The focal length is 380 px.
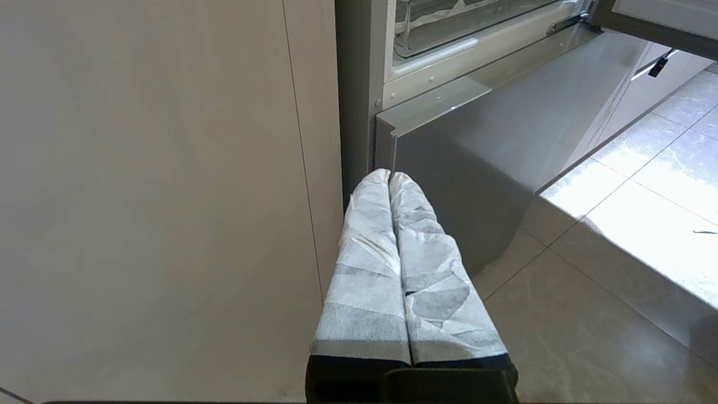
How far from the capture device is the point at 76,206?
1.184 feet

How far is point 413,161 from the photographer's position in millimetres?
577

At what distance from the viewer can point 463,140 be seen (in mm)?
644

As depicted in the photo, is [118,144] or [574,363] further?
[574,363]

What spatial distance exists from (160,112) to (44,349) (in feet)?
1.03

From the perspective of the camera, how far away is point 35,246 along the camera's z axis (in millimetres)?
358

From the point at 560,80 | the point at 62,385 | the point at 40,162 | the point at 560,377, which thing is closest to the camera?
the point at 40,162

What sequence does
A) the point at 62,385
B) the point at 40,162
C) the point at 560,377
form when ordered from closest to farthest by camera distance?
the point at 40,162 < the point at 62,385 < the point at 560,377

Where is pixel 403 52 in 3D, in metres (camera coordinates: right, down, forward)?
(0.062, -0.210, 0.542)

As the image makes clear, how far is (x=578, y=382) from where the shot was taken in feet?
3.47

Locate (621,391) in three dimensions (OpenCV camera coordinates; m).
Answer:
(0.721, 0.523, 1.048)

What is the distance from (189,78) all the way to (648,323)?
1.42 metres

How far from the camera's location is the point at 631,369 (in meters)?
1.09

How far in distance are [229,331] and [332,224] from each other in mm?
261

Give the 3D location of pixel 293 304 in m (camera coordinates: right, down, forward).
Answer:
(-0.131, 0.202, 0.755)

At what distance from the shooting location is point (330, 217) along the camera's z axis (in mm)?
670

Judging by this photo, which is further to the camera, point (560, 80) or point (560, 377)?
point (560, 377)

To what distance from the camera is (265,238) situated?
22.88 inches

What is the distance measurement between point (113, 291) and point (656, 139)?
2117 millimetres

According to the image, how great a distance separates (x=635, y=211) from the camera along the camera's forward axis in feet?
4.80

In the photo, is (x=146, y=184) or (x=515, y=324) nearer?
(x=146, y=184)

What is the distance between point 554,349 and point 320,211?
0.90 metres

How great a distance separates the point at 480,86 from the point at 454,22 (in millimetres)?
105
